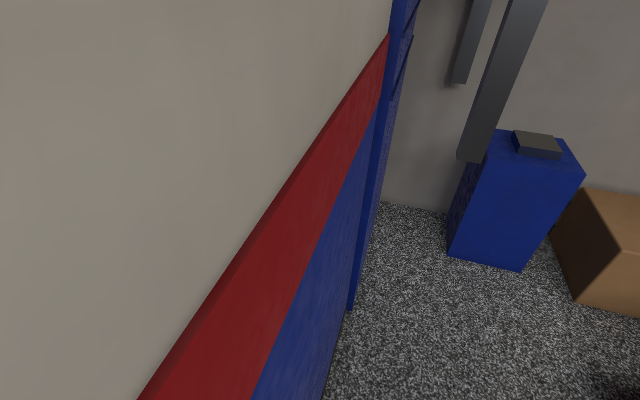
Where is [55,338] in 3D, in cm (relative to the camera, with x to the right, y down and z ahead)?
(-9.0, 4.7, 10.8)

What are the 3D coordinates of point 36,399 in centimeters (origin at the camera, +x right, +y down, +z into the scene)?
(-9.5, 6.7, 10.6)

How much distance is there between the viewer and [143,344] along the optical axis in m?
0.153

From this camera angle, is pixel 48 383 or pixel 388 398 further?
pixel 388 398

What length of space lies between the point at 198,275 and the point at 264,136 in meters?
0.109

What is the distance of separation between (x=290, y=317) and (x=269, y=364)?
0.070 metres

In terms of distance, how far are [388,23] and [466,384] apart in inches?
61.10

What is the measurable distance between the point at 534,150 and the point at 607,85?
53.9 cm

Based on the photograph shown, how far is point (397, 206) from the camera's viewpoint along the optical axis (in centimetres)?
247.8

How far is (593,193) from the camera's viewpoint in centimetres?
193.5

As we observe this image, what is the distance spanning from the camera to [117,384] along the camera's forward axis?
141 millimetres

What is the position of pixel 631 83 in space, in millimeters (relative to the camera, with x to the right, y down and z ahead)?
(1612, -603, 1633)

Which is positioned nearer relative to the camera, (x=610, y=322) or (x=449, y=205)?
(x=610, y=322)

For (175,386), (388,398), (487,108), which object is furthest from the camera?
(388,398)

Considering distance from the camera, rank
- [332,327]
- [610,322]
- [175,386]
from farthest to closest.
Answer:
1. [610,322]
2. [332,327]
3. [175,386]

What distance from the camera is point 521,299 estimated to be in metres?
1.846

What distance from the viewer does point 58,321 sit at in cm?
10.7

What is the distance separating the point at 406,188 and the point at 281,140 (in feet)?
7.336

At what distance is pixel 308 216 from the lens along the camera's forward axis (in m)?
0.396

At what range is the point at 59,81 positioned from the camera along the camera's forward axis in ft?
0.301

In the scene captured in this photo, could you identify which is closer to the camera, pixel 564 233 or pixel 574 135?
pixel 574 135

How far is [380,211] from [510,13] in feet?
5.569

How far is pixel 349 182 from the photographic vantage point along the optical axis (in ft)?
2.426
